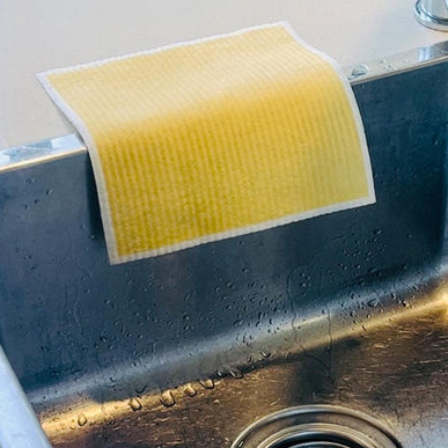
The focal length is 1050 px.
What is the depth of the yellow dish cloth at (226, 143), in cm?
79.3
